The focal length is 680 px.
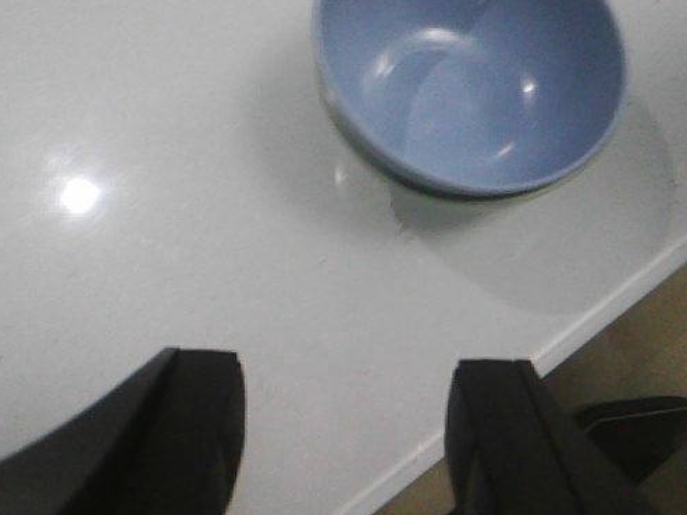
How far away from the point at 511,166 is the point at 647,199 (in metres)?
0.073

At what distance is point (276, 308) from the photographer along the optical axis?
0.328m

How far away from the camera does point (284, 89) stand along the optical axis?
36.1 centimetres

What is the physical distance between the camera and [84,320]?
33.2 centimetres

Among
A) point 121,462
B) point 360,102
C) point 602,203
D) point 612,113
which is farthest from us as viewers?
point 602,203

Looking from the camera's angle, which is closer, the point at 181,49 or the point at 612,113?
the point at 612,113

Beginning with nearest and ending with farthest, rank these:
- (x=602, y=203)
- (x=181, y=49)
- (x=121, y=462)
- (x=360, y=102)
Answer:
(x=121, y=462)
(x=360, y=102)
(x=602, y=203)
(x=181, y=49)

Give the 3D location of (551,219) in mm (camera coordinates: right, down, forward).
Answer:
(102, -19, 333)

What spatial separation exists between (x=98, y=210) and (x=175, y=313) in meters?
0.069

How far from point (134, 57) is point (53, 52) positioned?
1.78 inches

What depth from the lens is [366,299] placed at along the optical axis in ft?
1.071

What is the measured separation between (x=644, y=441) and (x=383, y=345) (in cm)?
75.5

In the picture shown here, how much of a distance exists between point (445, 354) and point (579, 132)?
0.116 metres

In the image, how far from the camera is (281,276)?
1.090 ft

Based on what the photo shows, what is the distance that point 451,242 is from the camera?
0.332 metres

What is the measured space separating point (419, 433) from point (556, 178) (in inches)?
5.04

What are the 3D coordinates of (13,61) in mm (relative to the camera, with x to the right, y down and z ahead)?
(-180, -107, 375)

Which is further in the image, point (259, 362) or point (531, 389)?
point (259, 362)

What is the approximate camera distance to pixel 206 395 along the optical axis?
0.102m

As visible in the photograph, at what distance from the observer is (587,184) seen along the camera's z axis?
338 millimetres

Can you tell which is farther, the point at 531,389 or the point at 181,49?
the point at 181,49

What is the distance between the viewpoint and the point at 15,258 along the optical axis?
13.49 inches

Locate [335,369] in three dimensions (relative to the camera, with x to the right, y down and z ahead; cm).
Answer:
(-0.4, 5.2, 31.9)
